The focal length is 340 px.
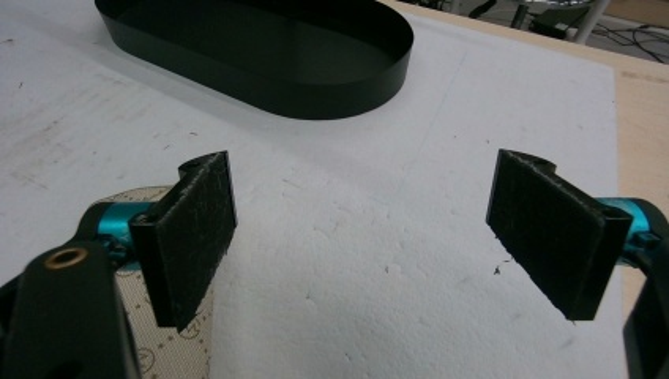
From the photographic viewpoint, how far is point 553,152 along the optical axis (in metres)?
0.233

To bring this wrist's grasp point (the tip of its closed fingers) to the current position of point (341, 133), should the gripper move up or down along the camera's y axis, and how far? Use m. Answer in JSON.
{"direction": "up", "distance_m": 0.045}

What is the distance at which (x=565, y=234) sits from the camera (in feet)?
0.250

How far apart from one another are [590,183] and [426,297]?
140 mm

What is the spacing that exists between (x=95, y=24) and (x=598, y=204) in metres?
0.423

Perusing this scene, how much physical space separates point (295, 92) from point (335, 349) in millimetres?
161

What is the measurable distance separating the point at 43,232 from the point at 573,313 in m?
0.233

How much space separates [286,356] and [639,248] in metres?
0.127

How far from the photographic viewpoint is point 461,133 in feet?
0.798

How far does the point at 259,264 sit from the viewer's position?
17.3 cm

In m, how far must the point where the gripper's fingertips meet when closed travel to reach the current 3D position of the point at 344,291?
0.068

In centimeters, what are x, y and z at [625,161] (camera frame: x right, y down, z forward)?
(19.9, -1.9, 23.2)

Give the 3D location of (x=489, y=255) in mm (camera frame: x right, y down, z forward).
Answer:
(82, 35, 180)

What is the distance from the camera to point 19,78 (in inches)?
10.63

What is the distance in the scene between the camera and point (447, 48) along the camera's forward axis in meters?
0.322

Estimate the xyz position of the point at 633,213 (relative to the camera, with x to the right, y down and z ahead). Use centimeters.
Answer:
(6.9, 0.6, 7.8)

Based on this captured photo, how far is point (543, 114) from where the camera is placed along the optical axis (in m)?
0.260

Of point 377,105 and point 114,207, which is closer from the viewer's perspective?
point 114,207

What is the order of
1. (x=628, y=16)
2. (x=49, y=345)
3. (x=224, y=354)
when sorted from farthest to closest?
1. (x=628, y=16)
2. (x=224, y=354)
3. (x=49, y=345)

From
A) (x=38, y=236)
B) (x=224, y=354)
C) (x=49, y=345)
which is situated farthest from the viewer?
(x=38, y=236)

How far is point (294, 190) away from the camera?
0.205 m

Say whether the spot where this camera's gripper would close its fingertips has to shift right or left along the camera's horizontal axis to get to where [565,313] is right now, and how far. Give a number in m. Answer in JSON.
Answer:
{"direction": "right", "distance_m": 0.044}

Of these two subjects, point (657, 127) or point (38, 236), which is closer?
point (38, 236)

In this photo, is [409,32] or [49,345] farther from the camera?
[409,32]

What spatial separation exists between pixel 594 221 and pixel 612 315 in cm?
13.4

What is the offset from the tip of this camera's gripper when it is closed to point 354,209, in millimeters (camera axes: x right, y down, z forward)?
(3, 5, 85)

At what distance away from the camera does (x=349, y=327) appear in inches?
6.07
